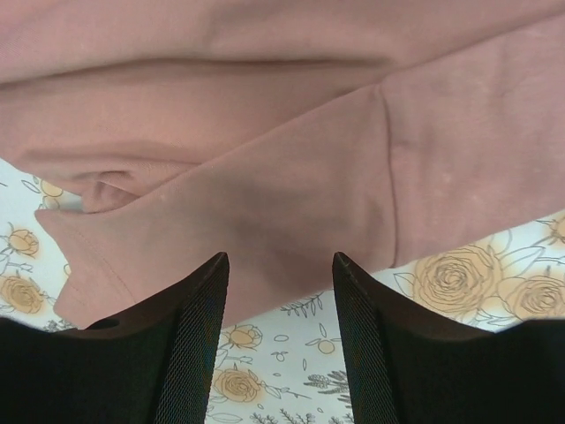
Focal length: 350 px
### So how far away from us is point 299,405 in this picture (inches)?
I'd say 8.3in.

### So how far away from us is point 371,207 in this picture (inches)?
I'd say 6.4in.

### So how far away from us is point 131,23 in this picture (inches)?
I'd say 5.8in.

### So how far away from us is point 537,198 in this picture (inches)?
I'd say 5.9in.

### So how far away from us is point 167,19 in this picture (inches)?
I'd say 5.7in.

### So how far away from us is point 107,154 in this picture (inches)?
I'd say 6.8in.

